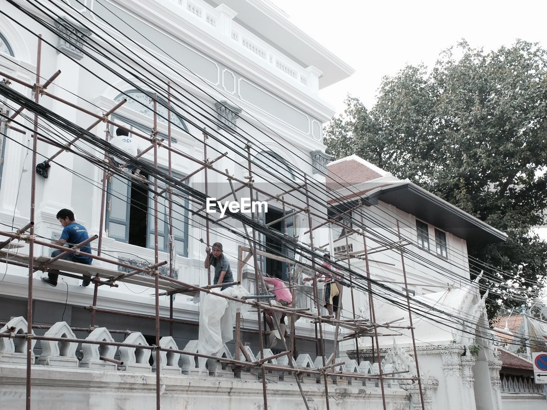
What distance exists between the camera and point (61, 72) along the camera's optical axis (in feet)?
31.7

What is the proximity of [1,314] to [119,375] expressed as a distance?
79.1 inches

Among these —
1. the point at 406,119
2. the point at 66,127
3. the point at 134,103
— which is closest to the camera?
the point at 66,127

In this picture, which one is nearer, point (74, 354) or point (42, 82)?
point (74, 354)

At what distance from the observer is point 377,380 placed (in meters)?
12.2

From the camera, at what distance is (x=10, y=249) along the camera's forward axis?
728 centimetres

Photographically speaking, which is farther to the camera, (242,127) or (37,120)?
(242,127)

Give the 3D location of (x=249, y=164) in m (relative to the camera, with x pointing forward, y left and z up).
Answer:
(11.24, 0.46, 0.78)

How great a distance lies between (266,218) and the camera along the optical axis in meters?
13.8

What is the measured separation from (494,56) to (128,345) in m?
22.2

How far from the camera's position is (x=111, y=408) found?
671cm

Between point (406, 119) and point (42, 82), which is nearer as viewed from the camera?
point (42, 82)

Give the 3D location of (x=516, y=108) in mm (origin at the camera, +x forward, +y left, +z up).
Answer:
(22797, -9527, 3789)

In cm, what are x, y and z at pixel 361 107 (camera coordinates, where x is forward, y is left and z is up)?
(2822, -428, 473)

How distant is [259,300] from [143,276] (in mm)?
1892

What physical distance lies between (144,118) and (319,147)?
5447 millimetres

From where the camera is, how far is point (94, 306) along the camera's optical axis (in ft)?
25.6

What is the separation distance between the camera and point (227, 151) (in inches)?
488

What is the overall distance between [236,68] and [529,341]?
15313 millimetres

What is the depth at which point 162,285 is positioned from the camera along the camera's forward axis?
8555 mm

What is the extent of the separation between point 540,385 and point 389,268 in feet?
28.5

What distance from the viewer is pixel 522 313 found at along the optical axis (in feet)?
69.2

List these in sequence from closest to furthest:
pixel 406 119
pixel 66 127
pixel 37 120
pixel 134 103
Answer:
pixel 66 127 < pixel 37 120 < pixel 134 103 < pixel 406 119
